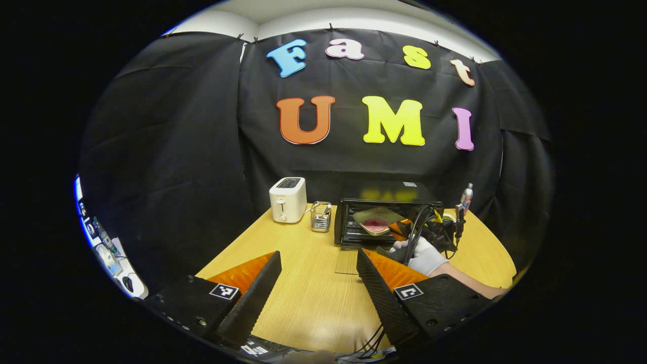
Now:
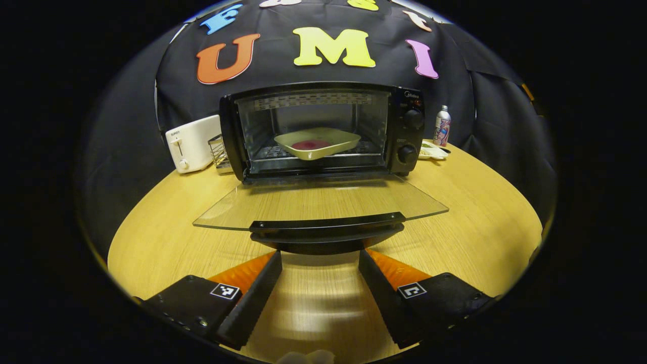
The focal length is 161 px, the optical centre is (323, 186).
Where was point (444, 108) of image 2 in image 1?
[469, 186]
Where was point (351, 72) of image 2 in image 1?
[405, 151]
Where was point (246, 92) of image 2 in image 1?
[355, 201]
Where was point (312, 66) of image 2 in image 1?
[377, 144]
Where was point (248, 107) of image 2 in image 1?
[350, 206]
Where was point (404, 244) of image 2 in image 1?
hidden
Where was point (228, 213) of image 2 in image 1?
[332, 260]
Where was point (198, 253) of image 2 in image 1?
[319, 280]
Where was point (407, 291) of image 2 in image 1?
on the gripper
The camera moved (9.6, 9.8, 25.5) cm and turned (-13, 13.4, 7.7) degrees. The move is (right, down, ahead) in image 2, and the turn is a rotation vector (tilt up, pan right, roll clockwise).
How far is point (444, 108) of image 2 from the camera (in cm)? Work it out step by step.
Match in image 1: (469, 186)
Lens distortion: too large to triangulate
Depth ≈ 38.7 cm
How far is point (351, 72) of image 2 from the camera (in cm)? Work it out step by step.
Match in image 1: (405, 151)
Lens distortion: too large to triangulate
Depth ≈ 46.8 cm
